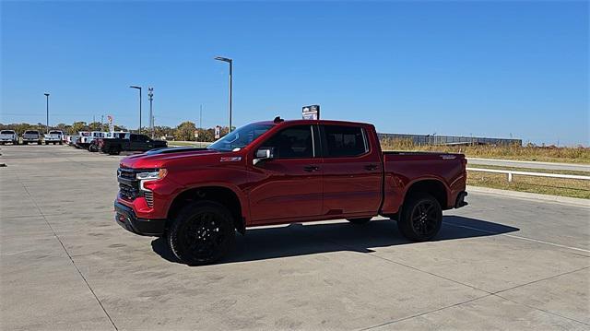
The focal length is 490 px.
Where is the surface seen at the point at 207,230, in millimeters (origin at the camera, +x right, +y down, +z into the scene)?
(-1154, 867, 6465)

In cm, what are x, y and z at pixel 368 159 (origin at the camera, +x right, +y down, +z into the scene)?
(115, -9, 764)

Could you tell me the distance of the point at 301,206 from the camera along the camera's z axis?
703 cm

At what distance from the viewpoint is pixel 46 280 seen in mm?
5711

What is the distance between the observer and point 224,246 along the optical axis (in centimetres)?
654

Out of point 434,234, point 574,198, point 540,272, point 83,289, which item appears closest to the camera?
point 83,289

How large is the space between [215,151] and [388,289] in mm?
2979

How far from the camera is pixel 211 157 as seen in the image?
6426 mm

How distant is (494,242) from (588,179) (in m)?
9.48

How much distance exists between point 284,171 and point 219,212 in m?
1.09

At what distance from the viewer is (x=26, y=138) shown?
200ft

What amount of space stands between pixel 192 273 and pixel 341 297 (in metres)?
1.98

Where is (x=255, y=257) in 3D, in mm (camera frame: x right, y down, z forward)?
(-555, 1307, 6914)

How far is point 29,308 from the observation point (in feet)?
15.7

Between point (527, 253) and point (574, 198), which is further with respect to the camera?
point (574, 198)

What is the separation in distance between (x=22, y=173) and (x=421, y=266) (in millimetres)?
19104

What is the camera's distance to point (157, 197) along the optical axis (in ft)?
20.1

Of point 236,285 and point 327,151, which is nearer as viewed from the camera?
point 236,285

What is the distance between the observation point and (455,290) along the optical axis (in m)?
5.55

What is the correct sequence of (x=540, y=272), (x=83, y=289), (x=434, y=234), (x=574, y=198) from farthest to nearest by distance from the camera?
(x=574, y=198), (x=434, y=234), (x=540, y=272), (x=83, y=289)

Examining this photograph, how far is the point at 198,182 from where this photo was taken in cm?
627

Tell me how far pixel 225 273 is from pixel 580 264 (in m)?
5.00

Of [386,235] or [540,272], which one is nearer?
[540,272]
